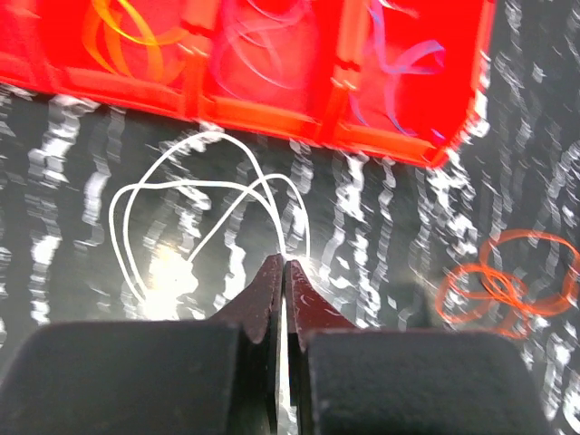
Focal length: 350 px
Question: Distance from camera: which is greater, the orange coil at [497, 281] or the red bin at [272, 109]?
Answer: Of the orange coil at [497, 281] and the red bin at [272, 109], the one with the larger depth is the orange coil.

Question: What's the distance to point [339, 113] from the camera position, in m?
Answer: The camera sees point [339, 113] at a depth of 0.305m.

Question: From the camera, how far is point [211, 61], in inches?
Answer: The distance from the camera to point [211, 61] is 11.1in.

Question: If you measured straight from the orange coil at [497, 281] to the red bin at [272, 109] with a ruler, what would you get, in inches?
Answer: The distance from the orange coil at [497, 281] to the red bin at [272, 109] is 12.3in.

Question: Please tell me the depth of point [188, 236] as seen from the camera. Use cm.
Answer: The camera sees point [188, 236] at a depth of 34.6cm.

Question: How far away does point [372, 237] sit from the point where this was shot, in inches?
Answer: The z-distance from the camera to point [372, 237] is 14.7in.

